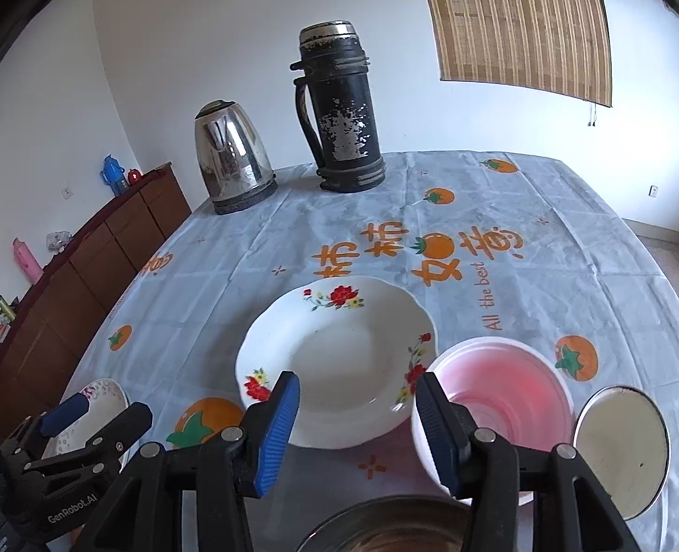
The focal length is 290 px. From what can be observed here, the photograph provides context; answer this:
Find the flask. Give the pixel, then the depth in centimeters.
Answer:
(343, 107), 43.1 centimeters

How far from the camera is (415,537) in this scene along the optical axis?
10.4 cm

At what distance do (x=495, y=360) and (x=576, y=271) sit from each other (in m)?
0.220

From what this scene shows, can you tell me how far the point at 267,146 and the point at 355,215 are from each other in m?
1.705

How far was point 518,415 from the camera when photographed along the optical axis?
171 mm

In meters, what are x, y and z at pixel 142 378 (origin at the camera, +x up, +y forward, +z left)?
(-0.124, 0.290, 0.257)

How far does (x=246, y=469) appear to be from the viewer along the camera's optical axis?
0.206 feet

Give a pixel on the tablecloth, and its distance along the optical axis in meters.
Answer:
(564,281), 0.268 meters

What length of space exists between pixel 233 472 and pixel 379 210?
0.437 metres

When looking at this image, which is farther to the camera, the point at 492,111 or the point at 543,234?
the point at 492,111

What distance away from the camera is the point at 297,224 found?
479 millimetres

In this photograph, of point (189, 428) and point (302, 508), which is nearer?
point (302, 508)

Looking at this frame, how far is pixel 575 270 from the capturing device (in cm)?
27.6

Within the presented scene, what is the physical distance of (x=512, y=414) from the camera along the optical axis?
17.6cm

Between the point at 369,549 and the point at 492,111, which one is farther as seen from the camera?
the point at 492,111

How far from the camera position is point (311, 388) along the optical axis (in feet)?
0.800

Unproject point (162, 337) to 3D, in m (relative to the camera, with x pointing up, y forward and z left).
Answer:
(-0.079, 0.339, 0.247)

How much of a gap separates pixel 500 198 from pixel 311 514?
513 millimetres

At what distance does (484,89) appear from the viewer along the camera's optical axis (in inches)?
49.92
